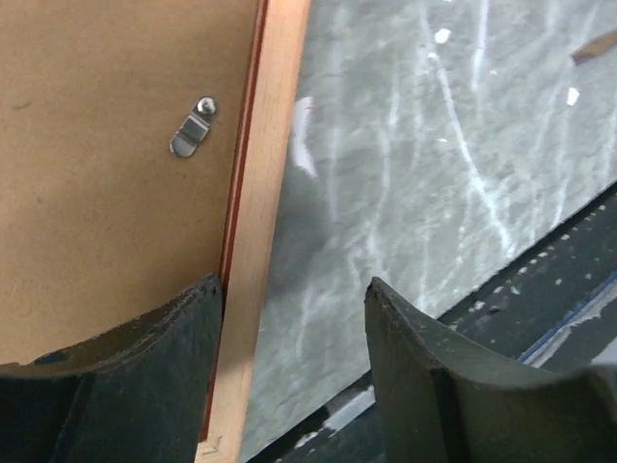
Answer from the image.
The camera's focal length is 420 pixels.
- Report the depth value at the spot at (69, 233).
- about 12.7 cm
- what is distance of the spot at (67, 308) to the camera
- about 13.1 cm
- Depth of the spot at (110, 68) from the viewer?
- about 12.3 cm
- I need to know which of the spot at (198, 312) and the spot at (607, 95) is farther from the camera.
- the spot at (607, 95)
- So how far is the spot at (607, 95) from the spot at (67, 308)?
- about 30.9 cm
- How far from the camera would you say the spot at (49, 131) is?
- about 11.9 cm
